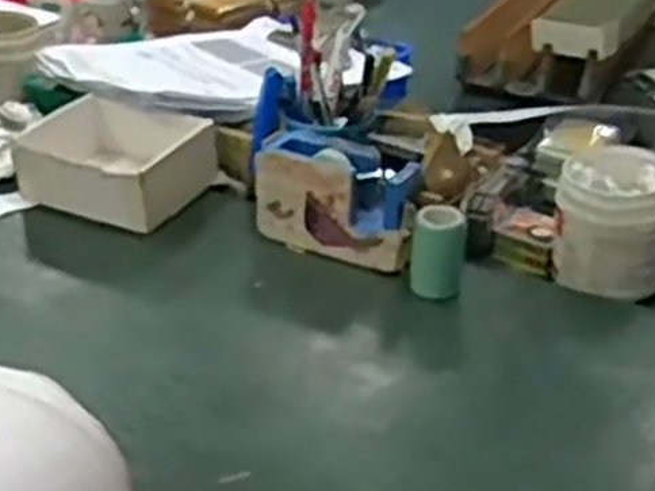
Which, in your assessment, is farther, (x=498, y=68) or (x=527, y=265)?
(x=498, y=68)

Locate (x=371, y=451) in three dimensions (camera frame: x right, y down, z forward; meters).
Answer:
(0.028, 0.131, 0.650)

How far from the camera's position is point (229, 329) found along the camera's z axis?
75.9 cm

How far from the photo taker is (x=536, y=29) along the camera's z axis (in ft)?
3.87

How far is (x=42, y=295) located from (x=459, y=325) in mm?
317

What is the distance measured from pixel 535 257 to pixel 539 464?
0.29 meters

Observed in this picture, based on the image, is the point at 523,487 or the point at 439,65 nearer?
the point at 523,487

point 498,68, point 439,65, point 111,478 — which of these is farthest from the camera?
point 439,65

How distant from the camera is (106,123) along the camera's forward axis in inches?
38.73

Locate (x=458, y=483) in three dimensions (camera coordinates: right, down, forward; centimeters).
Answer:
(8.0, 14.6, 62.6)

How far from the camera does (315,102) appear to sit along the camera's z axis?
955mm

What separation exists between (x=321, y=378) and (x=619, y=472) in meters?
0.21

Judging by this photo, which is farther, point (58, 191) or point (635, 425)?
point (58, 191)

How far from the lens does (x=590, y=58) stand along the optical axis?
1162 millimetres

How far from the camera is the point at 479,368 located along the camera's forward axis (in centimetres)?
73.6

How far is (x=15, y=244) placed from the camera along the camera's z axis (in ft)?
2.85

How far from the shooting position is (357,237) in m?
0.84

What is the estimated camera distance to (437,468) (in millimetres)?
638

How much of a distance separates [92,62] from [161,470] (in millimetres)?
539

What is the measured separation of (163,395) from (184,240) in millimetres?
208

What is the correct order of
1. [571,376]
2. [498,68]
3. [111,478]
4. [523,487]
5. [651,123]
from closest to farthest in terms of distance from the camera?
[111,478]
[523,487]
[571,376]
[651,123]
[498,68]

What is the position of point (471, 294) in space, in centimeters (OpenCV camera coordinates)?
(11.4, 3.9, 81.9)

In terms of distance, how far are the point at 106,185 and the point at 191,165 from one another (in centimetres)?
8.1
